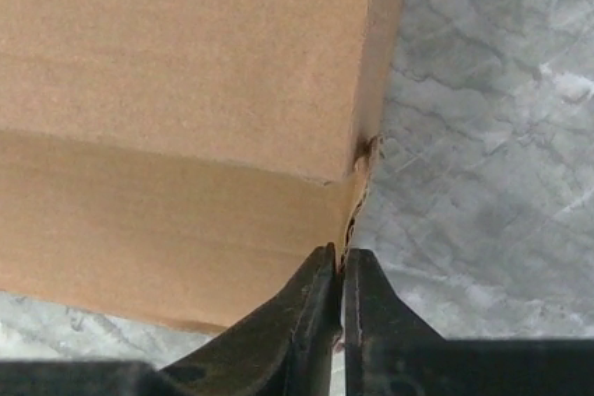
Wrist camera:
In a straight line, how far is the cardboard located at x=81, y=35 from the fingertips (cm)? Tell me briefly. About 7.6 cm straight-line.
